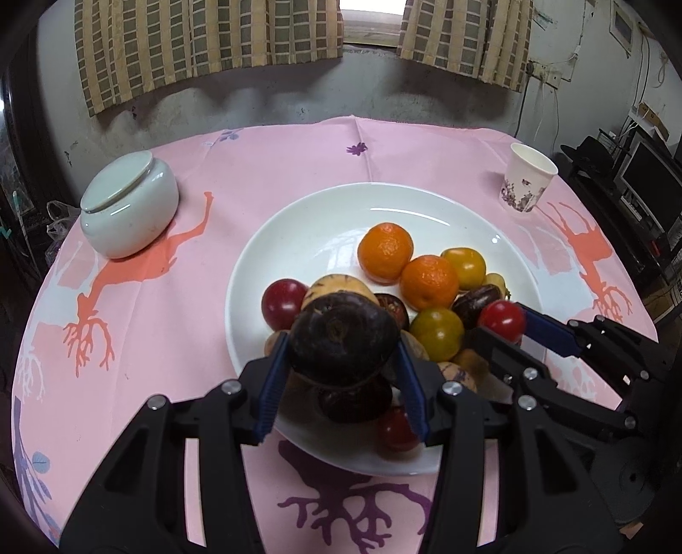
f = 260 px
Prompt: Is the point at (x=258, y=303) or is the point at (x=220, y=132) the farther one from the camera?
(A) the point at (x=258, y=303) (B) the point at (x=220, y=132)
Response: (B)

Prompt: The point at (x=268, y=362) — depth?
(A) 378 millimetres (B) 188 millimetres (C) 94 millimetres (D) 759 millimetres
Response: (C)

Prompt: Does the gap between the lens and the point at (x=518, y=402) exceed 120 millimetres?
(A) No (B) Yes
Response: (A)

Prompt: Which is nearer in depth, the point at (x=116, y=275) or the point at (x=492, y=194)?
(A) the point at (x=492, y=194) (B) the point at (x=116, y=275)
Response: (B)

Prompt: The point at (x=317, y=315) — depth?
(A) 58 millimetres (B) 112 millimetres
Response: (B)

